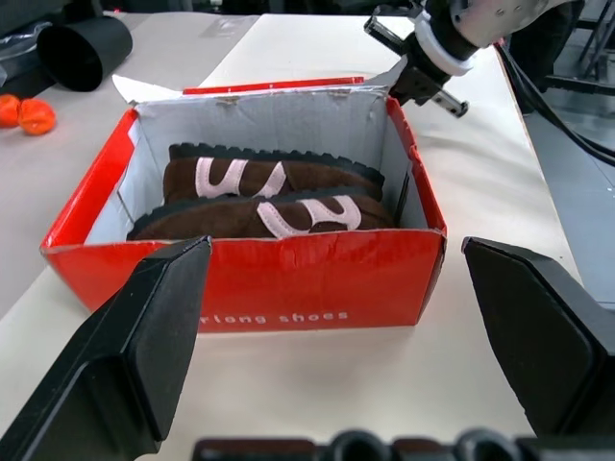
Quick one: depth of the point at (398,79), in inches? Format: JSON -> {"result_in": 12.3}
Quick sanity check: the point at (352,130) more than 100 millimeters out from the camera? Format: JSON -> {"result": true}
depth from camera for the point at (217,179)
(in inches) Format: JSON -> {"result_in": 9.4}
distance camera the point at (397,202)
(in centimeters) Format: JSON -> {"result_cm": 23.8}
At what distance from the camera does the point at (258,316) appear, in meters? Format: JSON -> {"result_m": 0.203}
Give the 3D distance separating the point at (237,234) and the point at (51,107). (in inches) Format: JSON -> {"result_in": 14.7}
